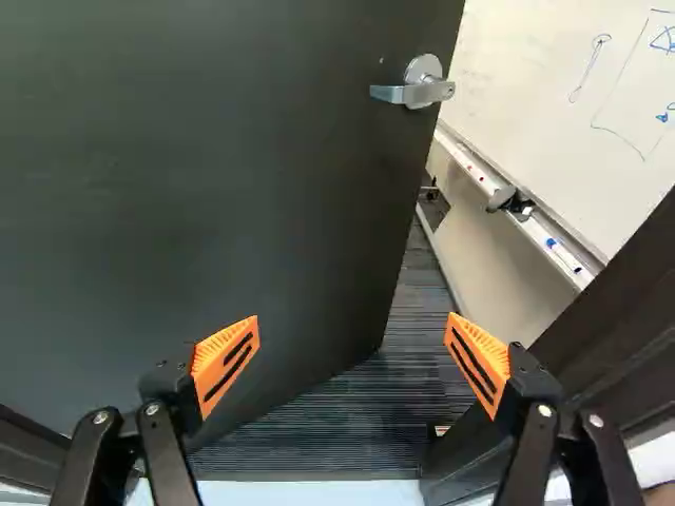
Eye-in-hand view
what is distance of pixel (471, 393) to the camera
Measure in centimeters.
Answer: approx. 103.6 cm
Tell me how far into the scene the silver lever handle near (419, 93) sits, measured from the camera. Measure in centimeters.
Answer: approx. 41.0 cm
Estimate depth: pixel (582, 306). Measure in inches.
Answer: approx. 11.3 in
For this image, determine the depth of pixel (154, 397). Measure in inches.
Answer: approx. 4.1 in
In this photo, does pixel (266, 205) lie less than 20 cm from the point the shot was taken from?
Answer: no
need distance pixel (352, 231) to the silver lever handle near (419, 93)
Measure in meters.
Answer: approx. 0.296 m
